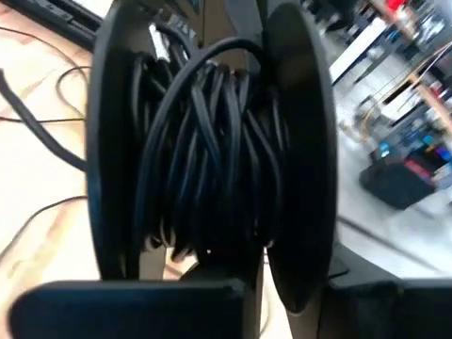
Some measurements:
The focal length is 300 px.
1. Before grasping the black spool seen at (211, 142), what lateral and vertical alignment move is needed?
left by 1.7 centimetres; up by 3.6 centimetres
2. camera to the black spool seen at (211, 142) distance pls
around 7.2 centimetres
